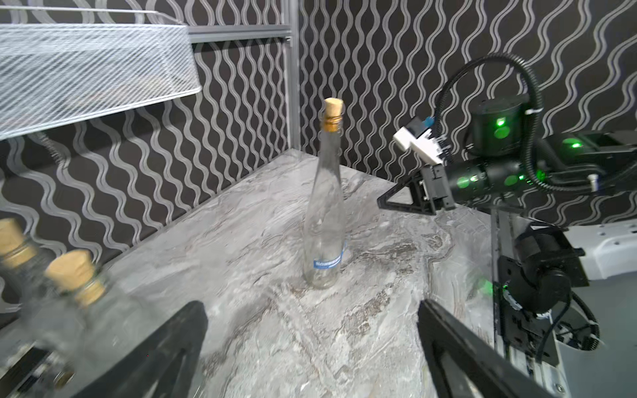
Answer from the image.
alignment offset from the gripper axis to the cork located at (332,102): right: 2.4cm and up: 5.1cm
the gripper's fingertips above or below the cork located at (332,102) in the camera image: below
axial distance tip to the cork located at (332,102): 23.0cm
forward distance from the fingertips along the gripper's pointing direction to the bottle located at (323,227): 23.9cm
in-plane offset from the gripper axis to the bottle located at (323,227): right: 1.7cm and down: 13.3cm
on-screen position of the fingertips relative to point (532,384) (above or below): above
